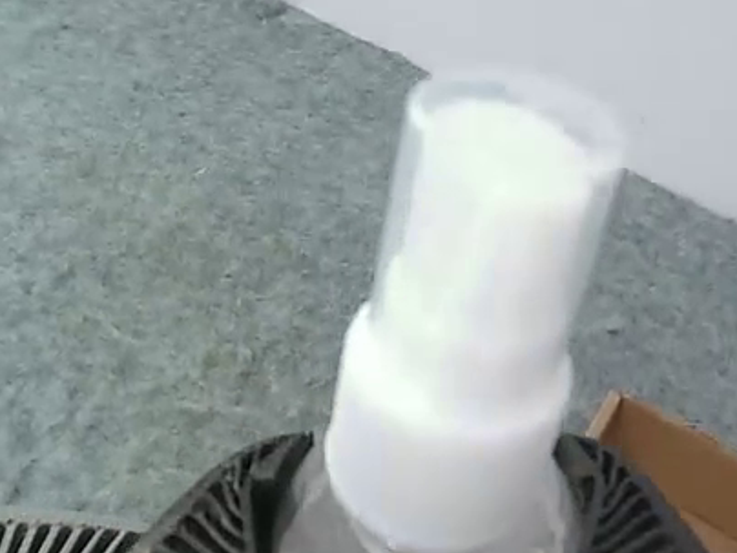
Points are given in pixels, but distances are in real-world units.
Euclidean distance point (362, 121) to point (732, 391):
27.3 centimetres
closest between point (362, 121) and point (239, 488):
point (239, 488)
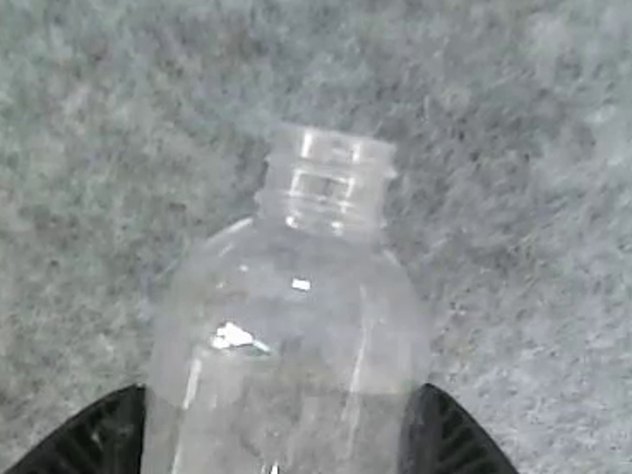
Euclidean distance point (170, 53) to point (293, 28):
2.2 centimetres
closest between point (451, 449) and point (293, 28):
point (451, 449)
